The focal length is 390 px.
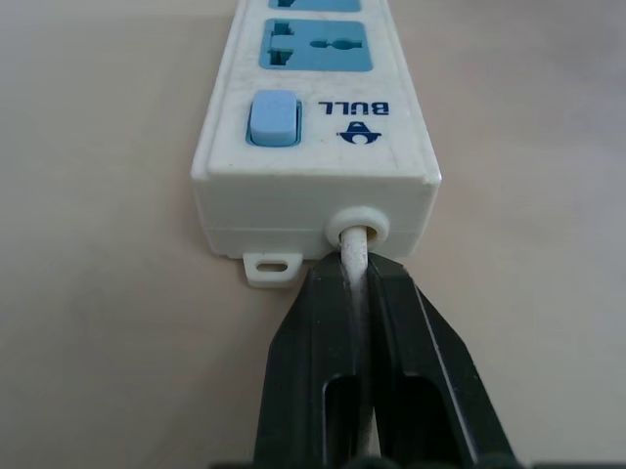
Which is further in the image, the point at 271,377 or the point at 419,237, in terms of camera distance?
the point at 419,237

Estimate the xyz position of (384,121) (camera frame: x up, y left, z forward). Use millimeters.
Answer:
(30, -19, 102)

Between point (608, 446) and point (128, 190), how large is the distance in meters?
0.155

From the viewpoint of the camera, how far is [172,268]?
11.3 centimetres

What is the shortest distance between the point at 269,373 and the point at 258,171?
47 millimetres

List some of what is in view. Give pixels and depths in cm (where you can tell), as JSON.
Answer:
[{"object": "thin white cable", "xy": [353, 263]}, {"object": "power strip", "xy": [314, 147], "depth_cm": 9.4}, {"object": "blue switch", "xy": [274, 117], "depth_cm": 9.5}]

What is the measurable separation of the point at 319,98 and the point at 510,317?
8.3 centimetres

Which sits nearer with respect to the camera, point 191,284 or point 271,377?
point 271,377

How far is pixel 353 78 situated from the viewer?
0.374 feet

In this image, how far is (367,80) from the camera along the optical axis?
0.114 m

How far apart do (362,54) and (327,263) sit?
0.240 feet

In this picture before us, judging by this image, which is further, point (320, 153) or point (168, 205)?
point (168, 205)

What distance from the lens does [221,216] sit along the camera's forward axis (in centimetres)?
9.8

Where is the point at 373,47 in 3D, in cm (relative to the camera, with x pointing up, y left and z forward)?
(6.2, -2.0, 12.6)

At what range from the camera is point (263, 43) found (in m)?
0.125

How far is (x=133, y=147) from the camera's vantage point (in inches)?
5.63

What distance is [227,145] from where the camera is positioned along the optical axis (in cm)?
9.4

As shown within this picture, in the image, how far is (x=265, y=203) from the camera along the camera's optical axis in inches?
3.77
